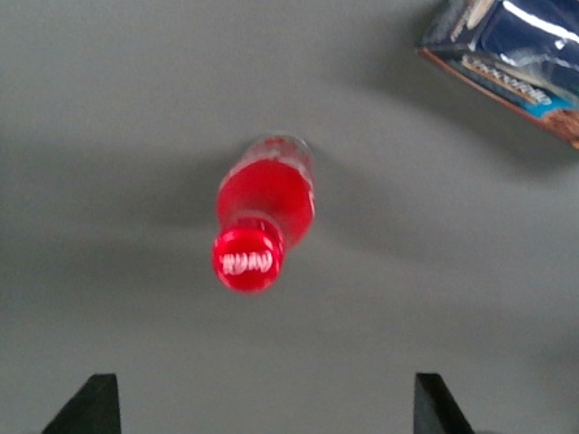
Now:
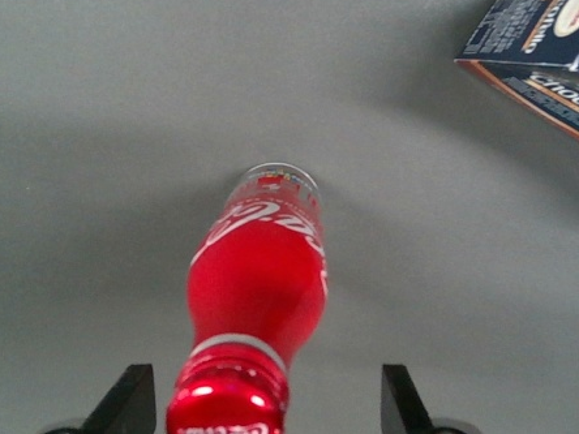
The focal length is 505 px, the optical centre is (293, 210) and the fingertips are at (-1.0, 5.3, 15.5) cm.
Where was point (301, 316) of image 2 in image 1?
[295, 214]
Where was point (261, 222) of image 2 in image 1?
[268, 160]
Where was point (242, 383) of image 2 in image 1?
[258, 231]
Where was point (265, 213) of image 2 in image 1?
[270, 155]
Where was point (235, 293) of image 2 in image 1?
[252, 193]
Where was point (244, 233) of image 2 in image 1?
[256, 165]
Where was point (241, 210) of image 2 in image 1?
[253, 155]
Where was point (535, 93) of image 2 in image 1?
[470, 72]
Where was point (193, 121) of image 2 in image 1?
[215, 101]
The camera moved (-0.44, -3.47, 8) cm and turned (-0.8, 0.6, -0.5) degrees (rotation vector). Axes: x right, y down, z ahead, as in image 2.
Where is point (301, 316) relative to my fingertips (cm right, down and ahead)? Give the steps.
Same point in image 1: (295, 214)
Lens distortion: small
With the camera's turn undone = (295, 214) rotated by (0.8, -0.6, 0.5) degrees = (290, 207)
Shift in y = 207 - 316 = -109 px
Pixels from centre = 207 - 210 = -3 px
Depth = (focal length * move down - pixels from centre * move ahead) / shift = (505 * (-3.47) - (-3) * 8) / (-109) = (-1752.35 - (-24)) / (-109) = -1728.35 / (-109) = 15.9 cm
Right of the camera = (x - centre x) * depth / focal length = (301 - 293) * 15.9 / 505 = 0.3 cm
Down from the camera = (y - centre y) * depth / focal length = (316 - 210) * 15.9 / 505 = 3.3 cm
From the fingertips = (right, down, depth) - fingertips = (0.3, 3.3, 15.9) - (-1.0, 5.3, 15.5) = (1.3, -2.0, 0.4) cm
Between the fingers? no
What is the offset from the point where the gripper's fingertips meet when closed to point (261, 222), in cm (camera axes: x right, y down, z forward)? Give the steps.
Same point in image 1: (268, 160)
Lens distortion: small
With the camera's turn undone = (268, 160) rotated by (0.8, -0.6, 0.5) degrees = (263, 153)
Shift in y = 153 - 222 = -69 px
Pixels from centre = 153 - 210 = -57 px
Depth = (focal length * move down - pixels from centre * move ahead) / shift = (505 * (-3.47) - (-57) * 8) / (-69) = (-1752.35 - (-456)) / (-69) = -1296.35 / (-69) = 18.8 cm
Right of the camera = (x - centre x) * depth / focal length = (261 - 293) * 18.8 / 505 = -1.2 cm
Down from the camera = (y - centre y) * depth / focal length = (222 - 210) * 18.8 / 505 = 0.4 cm
From the fingertips = (right, down, depth) - fingertips = (-1.2, 0.4, 18.8) - (-1.0, 5.3, 15.5) = (-0.2, -4.9, 3.3) cm
Between the fingers? no
